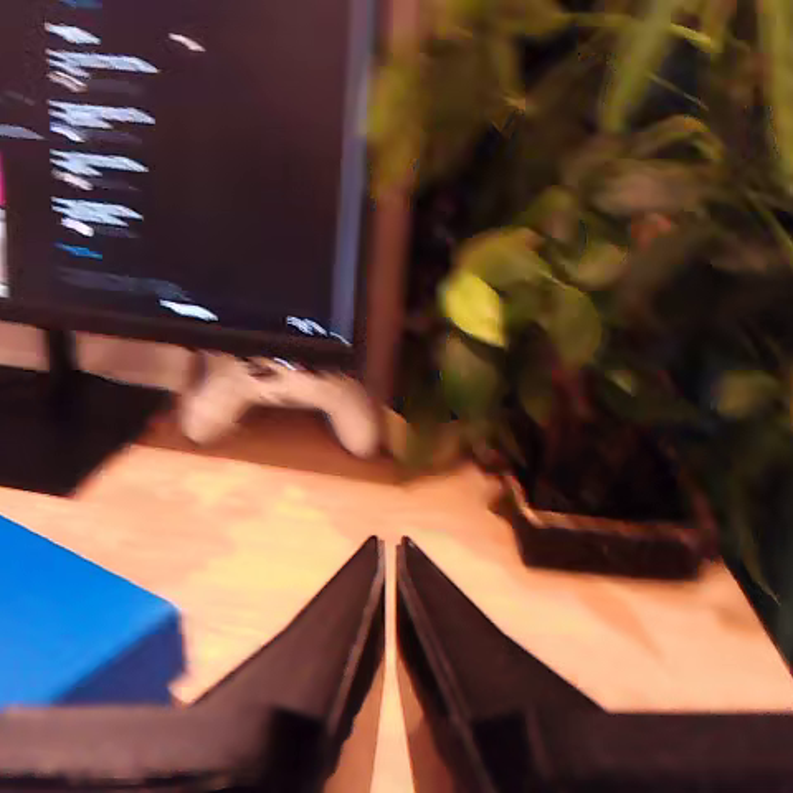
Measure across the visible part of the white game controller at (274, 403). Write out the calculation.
Real span ~ 15.8 cm
Edges: (184, 396), (375, 412)
Span in pixels = sqrt((375 - 184)**2 + (412 - 396)**2) = 192 px
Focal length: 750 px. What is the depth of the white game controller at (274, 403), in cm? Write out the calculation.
Distance from the camera = focal length * real span / span in pixels = 750 * 15.8 / 192 = 61.7 cm
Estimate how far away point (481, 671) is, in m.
0.086
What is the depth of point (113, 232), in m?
0.486
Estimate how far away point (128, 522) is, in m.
0.502
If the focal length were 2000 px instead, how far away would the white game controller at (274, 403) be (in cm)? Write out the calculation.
Distance from the camera = focal length * real span / span in pixels = 2000 * 15.8 / 192 = 164.6 cm
